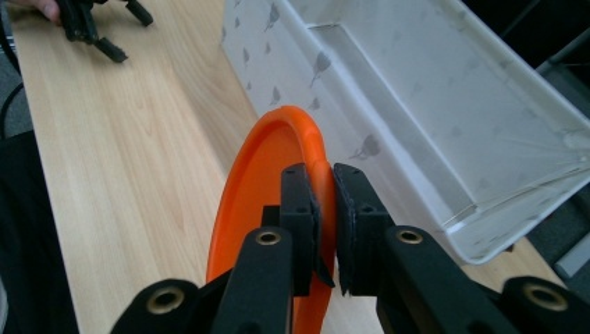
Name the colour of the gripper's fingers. Black.
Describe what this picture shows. A black gripper holds an orange, rounded object by its rim above a light wooden table, beside an open white bin with a grey leaf-like pattern.
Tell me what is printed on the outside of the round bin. The bin is rectangular, not round; it has grey leaf-like shapes on it.
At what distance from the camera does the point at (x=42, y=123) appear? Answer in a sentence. In this image, the depth of the point at (x=42, y=123) is roughly 38.6 centimetres.
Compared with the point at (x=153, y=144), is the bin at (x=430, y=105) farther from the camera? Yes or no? Yes
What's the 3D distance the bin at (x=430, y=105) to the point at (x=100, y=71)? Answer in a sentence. The real-world distance between the bin at (x=430, y=105) and the point at (x=100, y=71) is approximately 52.3 centimetres.
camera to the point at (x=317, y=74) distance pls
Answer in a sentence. The picture puts the point at (x=317, y=74) at a depth of 29.3 centimetres.
